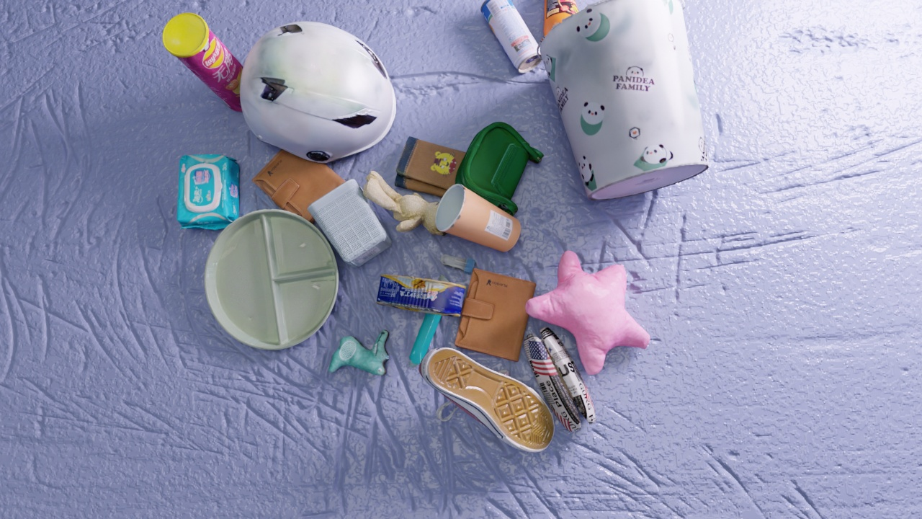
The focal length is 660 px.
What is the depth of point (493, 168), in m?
1.043
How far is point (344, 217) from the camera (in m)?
1.034
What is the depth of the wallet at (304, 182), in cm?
113.2
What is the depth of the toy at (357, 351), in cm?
106.9
